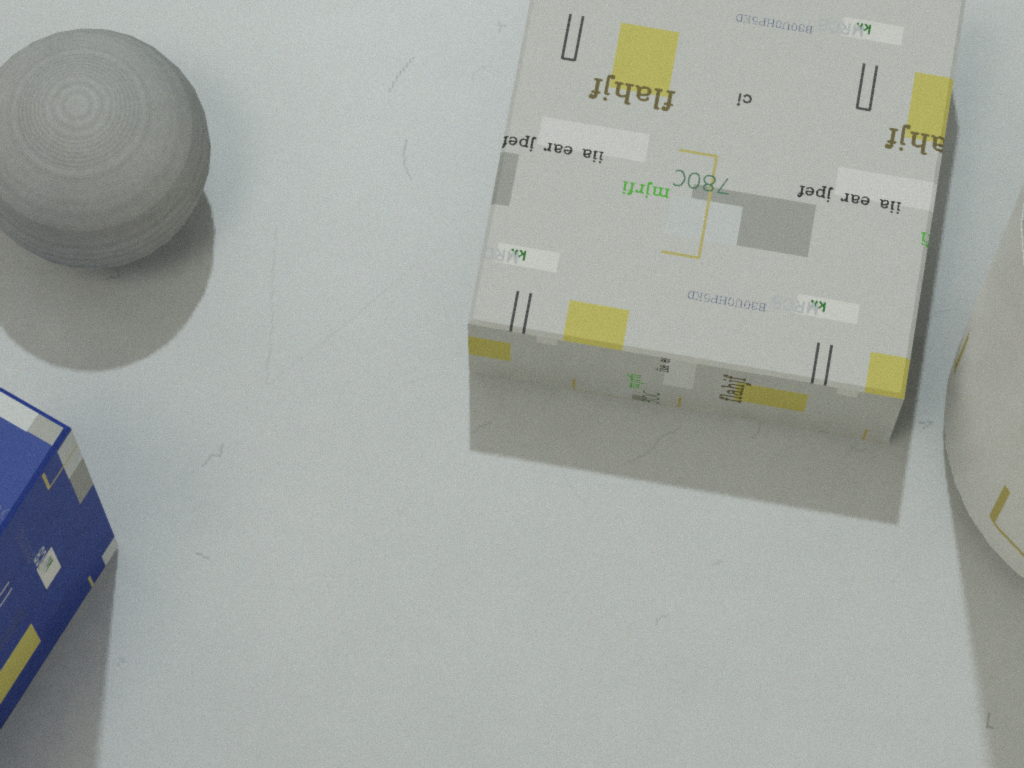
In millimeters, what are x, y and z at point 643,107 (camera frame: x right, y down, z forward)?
(23, -49, 638)

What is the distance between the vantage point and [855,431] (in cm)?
64.6

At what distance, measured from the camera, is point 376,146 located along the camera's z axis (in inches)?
26.25

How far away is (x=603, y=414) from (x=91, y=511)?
0.098 meters

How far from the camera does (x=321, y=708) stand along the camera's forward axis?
635mm

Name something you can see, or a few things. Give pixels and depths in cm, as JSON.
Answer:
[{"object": "ball", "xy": [98, 148], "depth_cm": 62.2}]

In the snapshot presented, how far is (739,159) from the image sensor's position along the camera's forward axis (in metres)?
0.635

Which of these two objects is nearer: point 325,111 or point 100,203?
point 100,203

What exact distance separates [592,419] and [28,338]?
4.08 inches

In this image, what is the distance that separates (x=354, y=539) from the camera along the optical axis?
2.115 ft

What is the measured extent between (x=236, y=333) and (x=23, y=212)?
49mm

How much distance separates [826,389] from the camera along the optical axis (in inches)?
24.63

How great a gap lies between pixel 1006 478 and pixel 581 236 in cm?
8.6

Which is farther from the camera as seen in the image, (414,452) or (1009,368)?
(414,452)

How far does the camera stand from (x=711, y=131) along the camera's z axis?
63.7 centimetres

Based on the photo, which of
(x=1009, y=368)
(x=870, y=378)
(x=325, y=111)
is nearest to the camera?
(x=1009, y=368)

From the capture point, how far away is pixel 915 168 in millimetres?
635

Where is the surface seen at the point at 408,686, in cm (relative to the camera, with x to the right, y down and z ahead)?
(-1.8, 5.3, 63.7)
